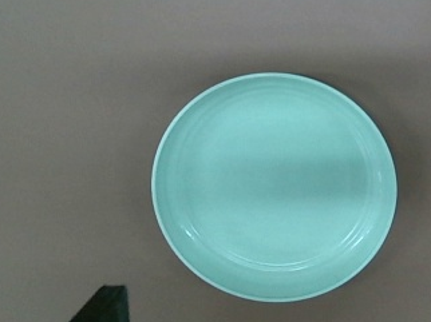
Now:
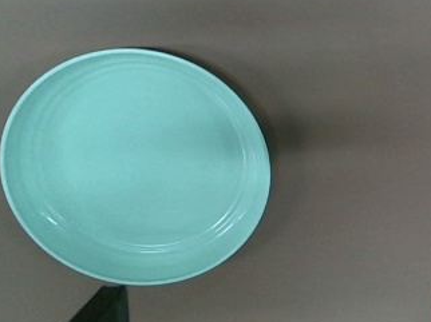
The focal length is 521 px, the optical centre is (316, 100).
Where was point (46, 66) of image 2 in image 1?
[197, 88]
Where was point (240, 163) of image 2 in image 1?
[365, 187]
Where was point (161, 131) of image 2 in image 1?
[294, 154]
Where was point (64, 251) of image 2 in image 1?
[197, 263]
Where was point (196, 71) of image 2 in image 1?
[335, 97]
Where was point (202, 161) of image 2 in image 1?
[330, 184]
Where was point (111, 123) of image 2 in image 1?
[250, 144]
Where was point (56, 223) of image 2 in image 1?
[192, 236]
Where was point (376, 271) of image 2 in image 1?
out of view
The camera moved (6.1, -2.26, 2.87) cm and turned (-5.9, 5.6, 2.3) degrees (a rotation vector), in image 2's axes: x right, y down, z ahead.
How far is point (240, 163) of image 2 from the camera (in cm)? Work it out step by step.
Same point in image 1: (365, 187)
Lens distortion: small
Corrected for the turn = (365, 187) rotated by (5.9, -5.6, -2.3) degrees = (316, 131)
Parallax in x = 316 - 240 = 76 px
Pixels from centre = 316 - 316 = 0 px
Depth = (focal length * move right - pixels from centre * move ahead) / parallax = (521 * 6.1 - 0 * 2.87) / 76 = (3178.1 - 0) / 76 = 3178.1 / 76 = 41.8 cm
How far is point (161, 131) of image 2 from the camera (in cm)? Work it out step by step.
Same point in image 1: (294, 154)
Lens distortion: small
Corrected for the turn = (294, 154) rotated by (5.9, -5.6, -2.3) degrees = (244, 102)
Parallax in x = 244 - 161 = 83 px
Pixels from centre = 244 - 316 = -72 px
Depth = (focal length * move right - pixels from centre * move ahead) / parallax = (521 * 6.1 - (-72) * 2.87) / 83 = (3178.1 - (-206.64)) / 83 = 3384.74 / 83 = 40.8 cm
